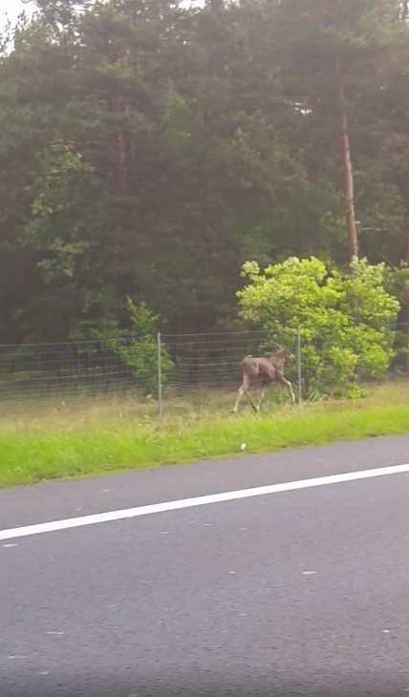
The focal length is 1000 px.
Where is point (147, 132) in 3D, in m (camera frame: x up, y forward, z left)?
(6.86, 31.67, 1.80)

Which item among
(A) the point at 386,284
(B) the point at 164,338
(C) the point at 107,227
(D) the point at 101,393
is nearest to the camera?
(D) the point at 101,393

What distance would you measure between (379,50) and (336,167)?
5122mm

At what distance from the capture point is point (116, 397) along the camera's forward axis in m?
18.4

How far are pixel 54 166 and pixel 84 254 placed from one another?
3169mm

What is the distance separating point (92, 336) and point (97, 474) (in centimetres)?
2350

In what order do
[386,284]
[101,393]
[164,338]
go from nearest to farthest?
1. [101,393]
2. [164,338]
3. [386,284]

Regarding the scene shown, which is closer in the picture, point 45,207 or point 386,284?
point 386,284

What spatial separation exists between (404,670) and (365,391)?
15771mm

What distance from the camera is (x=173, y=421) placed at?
1477cm

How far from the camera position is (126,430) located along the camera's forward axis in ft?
41.0

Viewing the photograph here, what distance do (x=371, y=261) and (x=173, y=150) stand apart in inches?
296

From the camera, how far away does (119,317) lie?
112ft

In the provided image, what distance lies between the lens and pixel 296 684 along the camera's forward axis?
4398 millimetres

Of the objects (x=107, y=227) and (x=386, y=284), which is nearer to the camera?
(x=386, y=284)

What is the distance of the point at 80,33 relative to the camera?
103ft

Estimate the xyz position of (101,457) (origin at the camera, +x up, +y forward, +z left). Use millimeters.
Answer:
(-1165, 10641, 1094)

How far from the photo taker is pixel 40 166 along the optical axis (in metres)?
34.2

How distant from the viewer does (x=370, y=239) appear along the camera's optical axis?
33.2 meters

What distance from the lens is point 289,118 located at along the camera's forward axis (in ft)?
98.9

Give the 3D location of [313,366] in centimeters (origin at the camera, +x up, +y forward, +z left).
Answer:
(-35, 1955, -214)

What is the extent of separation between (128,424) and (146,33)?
20.1 meters
